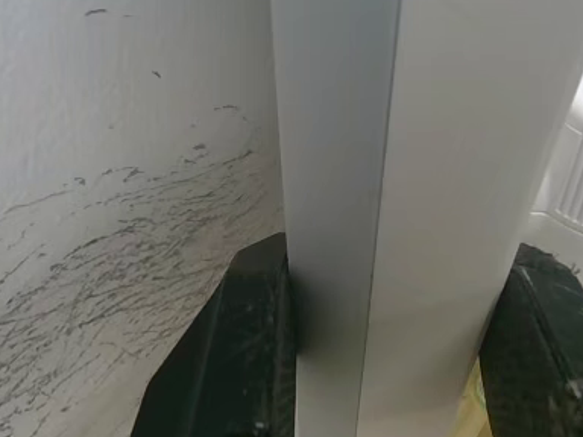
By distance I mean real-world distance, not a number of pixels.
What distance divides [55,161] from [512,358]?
0.08 m

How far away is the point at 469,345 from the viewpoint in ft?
0.27

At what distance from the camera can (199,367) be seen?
6.6 centimetres

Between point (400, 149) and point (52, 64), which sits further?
point (52, 64)

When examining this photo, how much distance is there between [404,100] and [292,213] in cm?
2.1

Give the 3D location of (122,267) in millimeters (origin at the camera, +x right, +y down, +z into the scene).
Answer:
(-36, 10, 132)

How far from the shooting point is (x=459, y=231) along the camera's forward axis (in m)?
0.07

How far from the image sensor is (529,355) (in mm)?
67

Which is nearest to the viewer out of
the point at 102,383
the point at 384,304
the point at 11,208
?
the point at 384,304

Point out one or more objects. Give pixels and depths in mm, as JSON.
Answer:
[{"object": "strip", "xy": [427, 111], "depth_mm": 57}]

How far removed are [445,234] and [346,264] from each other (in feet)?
0.04

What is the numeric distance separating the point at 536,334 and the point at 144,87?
0.08m

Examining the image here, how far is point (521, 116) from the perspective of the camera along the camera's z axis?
58 mm

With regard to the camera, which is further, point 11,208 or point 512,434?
point 11,208

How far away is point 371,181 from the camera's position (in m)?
0.06

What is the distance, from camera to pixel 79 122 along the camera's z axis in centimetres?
10.5

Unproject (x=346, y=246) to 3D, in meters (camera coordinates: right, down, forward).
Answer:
(0.007, 0.003, 0.070)

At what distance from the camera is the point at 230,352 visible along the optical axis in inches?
2.60
